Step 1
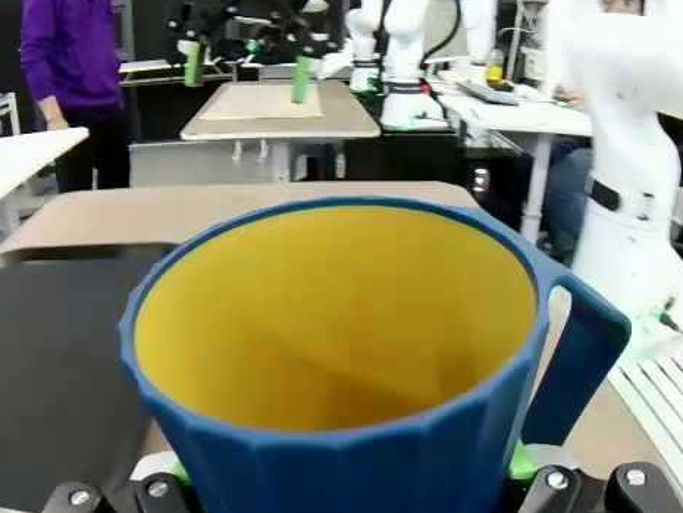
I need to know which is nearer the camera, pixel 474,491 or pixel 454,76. Pixel 474,491
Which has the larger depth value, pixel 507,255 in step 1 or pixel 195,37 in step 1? Pixel 195,37 in step 1
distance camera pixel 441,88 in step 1 About 2.250 meters
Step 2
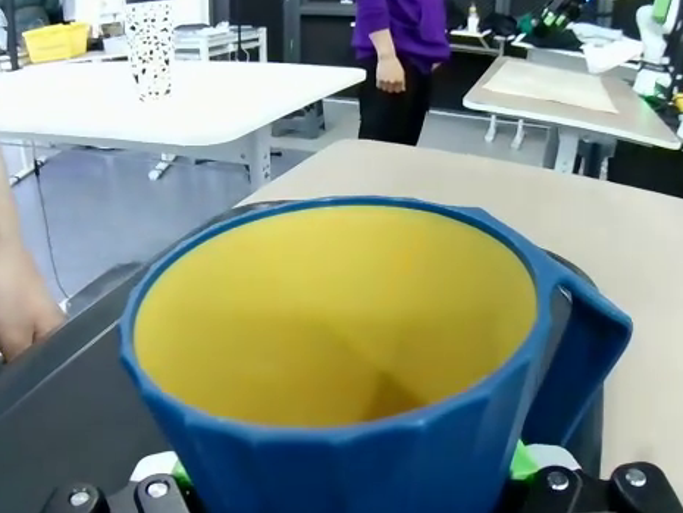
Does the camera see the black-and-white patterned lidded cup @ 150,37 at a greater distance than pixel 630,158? Nope
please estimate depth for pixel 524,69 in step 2 About 1.907 meters
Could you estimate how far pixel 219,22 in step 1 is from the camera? About 0.406 meters
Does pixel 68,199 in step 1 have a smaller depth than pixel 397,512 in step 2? Nope
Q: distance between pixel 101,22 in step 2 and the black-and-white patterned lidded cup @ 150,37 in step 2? About 3.186 meters
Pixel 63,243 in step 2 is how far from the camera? About 2.119 meters
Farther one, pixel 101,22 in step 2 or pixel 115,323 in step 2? Pixel 101,22 in step 2
